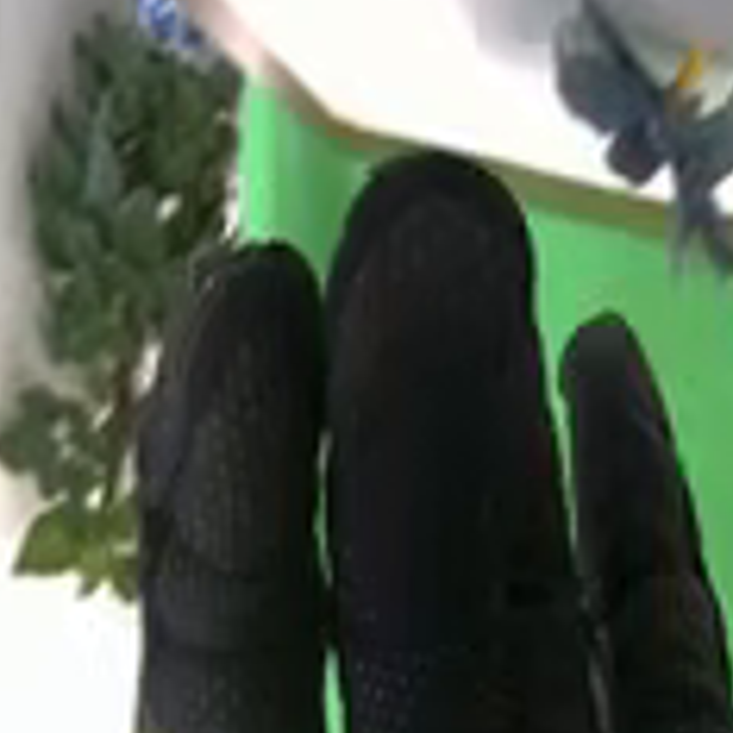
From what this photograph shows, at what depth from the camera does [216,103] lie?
2.904 meters

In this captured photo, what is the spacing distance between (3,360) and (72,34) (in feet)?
2.380

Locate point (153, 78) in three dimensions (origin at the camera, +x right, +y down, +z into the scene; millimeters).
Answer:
(-796, -621, 2876)

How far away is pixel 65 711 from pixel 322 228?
8.229 ft

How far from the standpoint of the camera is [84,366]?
9.382 ft

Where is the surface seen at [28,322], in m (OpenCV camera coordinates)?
(-1.228, -0.090, 2.846)

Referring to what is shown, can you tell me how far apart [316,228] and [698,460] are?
2.244 ft

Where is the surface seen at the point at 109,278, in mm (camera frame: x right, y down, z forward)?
(-940, -184, 2834)

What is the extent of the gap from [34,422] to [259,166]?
1841mm

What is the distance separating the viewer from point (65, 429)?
2858 millimetres

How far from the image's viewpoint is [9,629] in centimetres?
293.5

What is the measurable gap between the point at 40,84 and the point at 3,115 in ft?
0.520

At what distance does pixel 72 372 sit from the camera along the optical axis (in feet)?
9.426

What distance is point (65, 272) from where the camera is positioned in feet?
9.330

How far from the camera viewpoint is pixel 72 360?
112.36 inches

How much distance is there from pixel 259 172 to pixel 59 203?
5.752ft

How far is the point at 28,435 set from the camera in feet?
9.228

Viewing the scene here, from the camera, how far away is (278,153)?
51.16 inches
